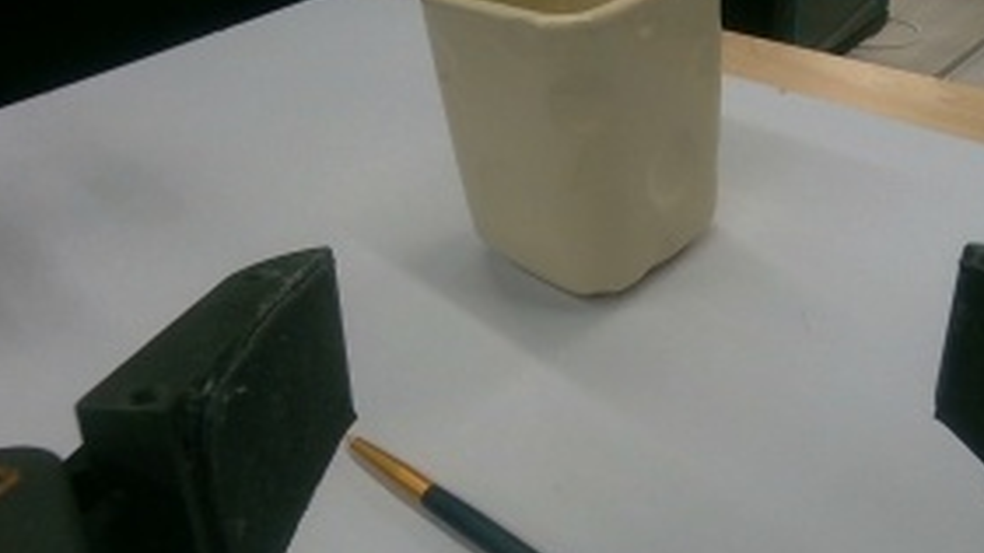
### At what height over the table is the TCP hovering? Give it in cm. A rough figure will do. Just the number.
10

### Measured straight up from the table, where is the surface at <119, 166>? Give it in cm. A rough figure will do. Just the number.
0

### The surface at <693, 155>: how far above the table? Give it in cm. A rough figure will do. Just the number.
5

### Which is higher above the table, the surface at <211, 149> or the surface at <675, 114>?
surface at <675, 114>

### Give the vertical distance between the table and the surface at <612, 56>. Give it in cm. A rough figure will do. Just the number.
9

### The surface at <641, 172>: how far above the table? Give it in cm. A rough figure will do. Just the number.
5

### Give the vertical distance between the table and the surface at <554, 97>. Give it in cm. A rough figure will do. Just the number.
8

